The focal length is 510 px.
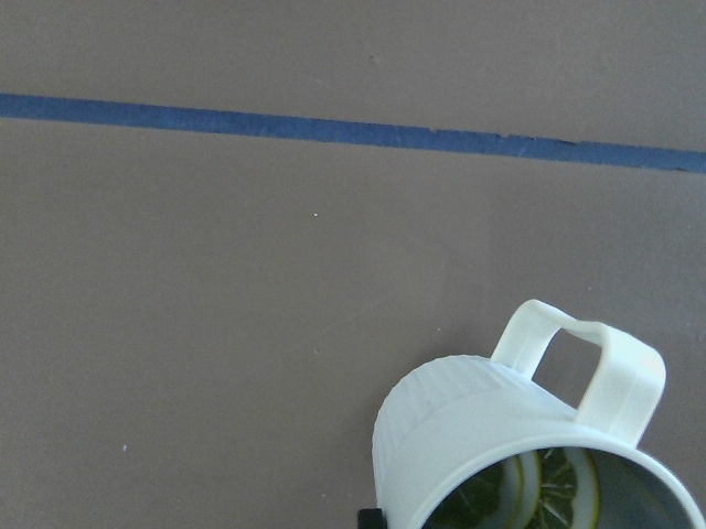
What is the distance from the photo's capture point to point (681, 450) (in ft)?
0.784

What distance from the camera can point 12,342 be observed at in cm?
21.3

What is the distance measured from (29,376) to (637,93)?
0.296m

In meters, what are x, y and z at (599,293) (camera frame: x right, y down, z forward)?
(0.113, 0.012, 0.235)

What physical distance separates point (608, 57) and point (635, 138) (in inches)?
1.54

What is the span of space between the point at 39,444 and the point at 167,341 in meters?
0.068

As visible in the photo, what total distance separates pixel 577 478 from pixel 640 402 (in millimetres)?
33

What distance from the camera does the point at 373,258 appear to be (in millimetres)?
226

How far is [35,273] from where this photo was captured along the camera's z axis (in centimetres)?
21.4

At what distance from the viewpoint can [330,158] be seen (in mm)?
224

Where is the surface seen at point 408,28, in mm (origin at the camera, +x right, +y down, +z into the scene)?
(24, -106, 227)

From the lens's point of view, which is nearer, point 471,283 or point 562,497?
point 562,497

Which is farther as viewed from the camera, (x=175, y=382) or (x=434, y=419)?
(x=175, y=382)

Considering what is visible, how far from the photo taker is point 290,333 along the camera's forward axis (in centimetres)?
22.3

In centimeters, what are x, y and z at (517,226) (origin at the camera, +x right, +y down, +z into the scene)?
(7.4, -1.9, 23.2)

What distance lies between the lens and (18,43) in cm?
21.2

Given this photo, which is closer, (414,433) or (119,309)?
(414,433)

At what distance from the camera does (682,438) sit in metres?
0.239

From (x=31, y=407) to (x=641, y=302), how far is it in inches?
10.72

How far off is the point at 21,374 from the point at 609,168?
0.272 metres

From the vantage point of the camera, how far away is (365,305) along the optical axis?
0.226 m
